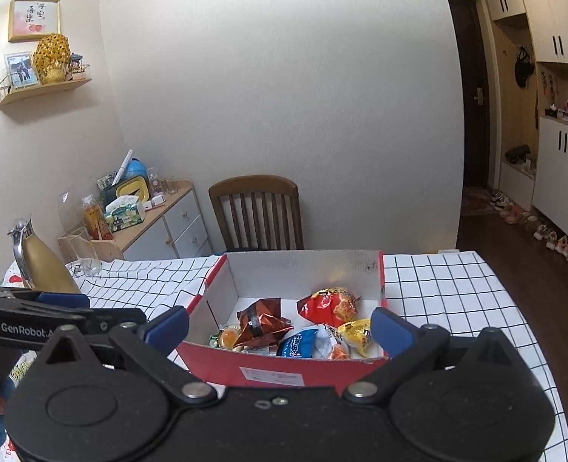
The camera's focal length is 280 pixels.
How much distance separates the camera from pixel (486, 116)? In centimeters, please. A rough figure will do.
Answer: 217 centimetres
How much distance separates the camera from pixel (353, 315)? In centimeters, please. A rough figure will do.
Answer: 39 centimetres
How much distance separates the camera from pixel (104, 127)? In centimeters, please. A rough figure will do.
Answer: 109 centimetres
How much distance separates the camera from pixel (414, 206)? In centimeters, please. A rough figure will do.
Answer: 120 centimetres
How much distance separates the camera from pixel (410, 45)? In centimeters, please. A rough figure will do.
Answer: 87 centimetres
